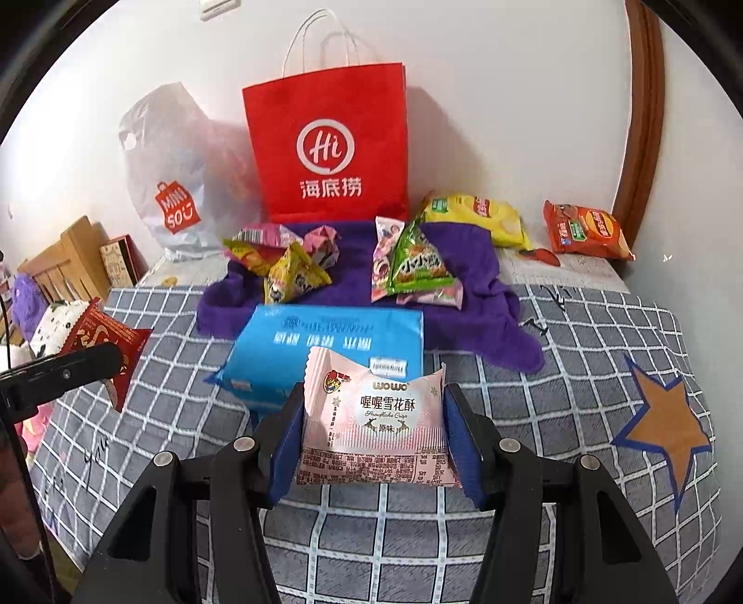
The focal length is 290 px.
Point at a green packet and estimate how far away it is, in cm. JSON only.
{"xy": [419, 269], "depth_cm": 29.5}
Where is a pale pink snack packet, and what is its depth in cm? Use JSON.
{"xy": [370, 429], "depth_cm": 9.3}
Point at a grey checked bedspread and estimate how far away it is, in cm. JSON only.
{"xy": [342, 544], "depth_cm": 14.5}
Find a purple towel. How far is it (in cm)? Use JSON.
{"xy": [486, 328], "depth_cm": 25.1}
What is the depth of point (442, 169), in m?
0.453
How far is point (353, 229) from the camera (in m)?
0.414
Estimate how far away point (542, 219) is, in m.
0.484
